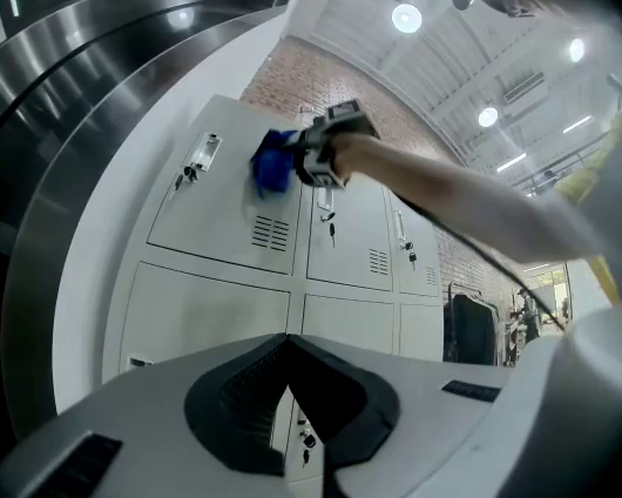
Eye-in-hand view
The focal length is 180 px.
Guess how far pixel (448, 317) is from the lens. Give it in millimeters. Its depth is about 1014 mm.
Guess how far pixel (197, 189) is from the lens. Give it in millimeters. Its depth is about 274 mm.
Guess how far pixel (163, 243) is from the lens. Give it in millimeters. Its depth is about 227 mm.
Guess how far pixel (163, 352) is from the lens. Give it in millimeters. Its depth is about 188 mm.
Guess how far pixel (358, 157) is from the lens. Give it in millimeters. Its depth is about 251 mm.
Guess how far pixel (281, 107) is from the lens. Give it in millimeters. Its depth is about 1061 mm.
